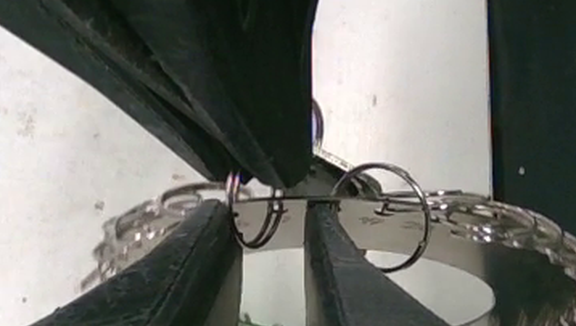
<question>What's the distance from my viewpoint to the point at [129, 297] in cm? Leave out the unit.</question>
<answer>9.1</answer>
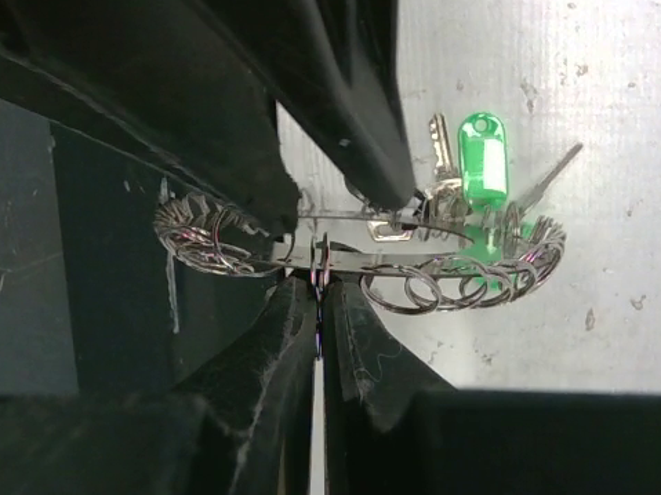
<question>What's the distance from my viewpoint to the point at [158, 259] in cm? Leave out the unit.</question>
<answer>34.4</answer>
